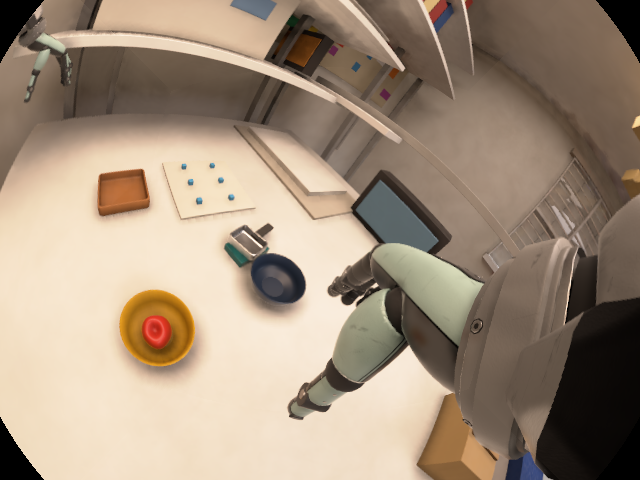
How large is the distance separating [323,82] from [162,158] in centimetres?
96.2

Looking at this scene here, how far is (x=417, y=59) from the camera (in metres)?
1.236

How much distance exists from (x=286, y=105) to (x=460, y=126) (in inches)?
70.89

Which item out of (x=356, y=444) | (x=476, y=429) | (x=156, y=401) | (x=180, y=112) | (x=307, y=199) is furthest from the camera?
(x=180, y=112)

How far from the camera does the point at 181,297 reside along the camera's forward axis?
1.078 ft

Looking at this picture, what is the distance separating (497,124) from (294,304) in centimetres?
254.4

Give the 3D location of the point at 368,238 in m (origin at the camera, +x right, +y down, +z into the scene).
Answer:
(0.187, -0.006, 0.835)

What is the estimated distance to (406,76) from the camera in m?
1.797

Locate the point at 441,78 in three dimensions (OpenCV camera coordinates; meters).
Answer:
(0.999, -1.328, 1.274)

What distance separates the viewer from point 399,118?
219.1 cm

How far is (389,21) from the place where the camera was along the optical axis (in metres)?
0.861

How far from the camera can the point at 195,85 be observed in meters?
0.847

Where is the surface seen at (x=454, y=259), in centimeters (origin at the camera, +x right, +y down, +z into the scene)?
(150.7, 21.8, 214.8)

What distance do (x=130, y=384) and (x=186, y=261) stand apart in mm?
257

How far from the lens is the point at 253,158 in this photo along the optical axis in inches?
31.11

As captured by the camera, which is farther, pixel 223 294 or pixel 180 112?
pixel 180 112

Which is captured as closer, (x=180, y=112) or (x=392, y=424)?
(x=392, y=424)

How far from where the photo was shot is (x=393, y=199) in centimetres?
76.3

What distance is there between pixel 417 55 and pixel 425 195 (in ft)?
4.853

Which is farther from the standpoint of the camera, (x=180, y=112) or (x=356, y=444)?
(x=180, y=112)

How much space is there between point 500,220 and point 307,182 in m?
2.140

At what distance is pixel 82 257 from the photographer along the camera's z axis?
0.235 meters

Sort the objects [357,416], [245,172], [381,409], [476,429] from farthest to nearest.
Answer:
[245,172] > [381,409] > [357,416] > [476,429]
